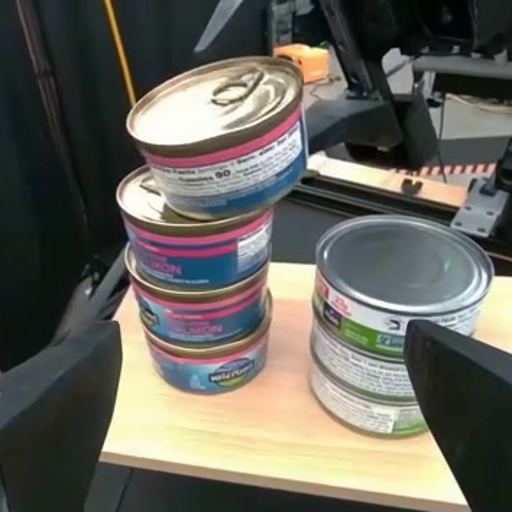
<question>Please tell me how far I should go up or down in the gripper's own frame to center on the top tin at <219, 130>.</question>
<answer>up: 41 millimeters</answer>
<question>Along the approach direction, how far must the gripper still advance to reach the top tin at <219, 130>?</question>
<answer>115 millimeters</answer>
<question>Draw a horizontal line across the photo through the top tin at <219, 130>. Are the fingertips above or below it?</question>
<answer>below</answer>
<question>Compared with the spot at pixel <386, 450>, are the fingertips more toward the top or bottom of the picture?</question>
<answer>top</answer>
